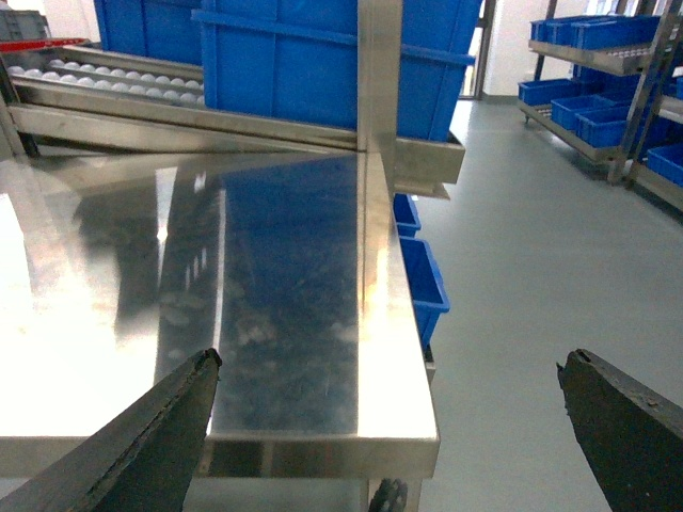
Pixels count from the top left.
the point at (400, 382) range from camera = 0.28 m.
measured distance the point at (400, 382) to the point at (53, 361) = 0.24 m.
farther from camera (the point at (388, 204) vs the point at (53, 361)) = The point at (388, 204).
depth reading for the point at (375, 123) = 0.69 m.
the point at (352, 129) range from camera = 0.77 m.
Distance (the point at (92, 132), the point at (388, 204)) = 0.54 m.
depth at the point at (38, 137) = 0.74 m.
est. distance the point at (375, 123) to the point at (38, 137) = 0.58 m.
